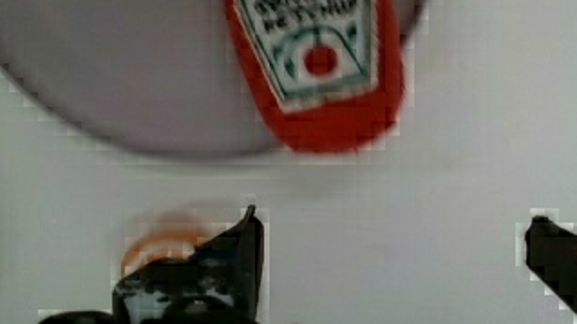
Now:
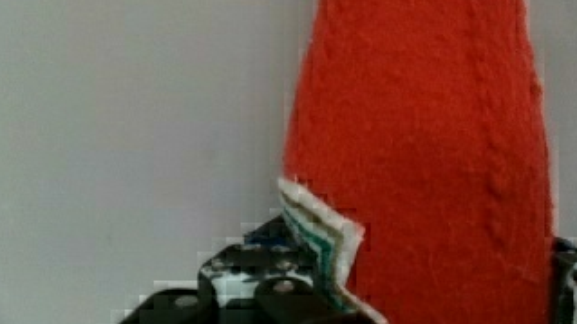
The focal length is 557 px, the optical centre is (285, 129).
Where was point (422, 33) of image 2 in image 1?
out of view
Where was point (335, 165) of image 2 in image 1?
out of view
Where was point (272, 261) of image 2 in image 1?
on the gripper
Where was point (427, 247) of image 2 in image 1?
out of view
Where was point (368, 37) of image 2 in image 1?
out of view
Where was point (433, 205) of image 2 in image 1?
out of view
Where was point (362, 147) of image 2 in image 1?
out of view
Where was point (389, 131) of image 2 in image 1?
out of view
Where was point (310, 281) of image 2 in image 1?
on the gripper
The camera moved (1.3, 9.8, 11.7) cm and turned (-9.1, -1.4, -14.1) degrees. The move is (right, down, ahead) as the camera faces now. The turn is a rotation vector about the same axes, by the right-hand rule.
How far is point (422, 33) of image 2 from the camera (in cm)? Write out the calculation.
Match in image 1: out of view, so can't triangulate
Estimated depth ~ 14.4 cm
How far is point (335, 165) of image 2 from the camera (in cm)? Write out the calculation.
Match in image 1: out of view, so can't triangulate
Estimated depth ~ 14.1 cm
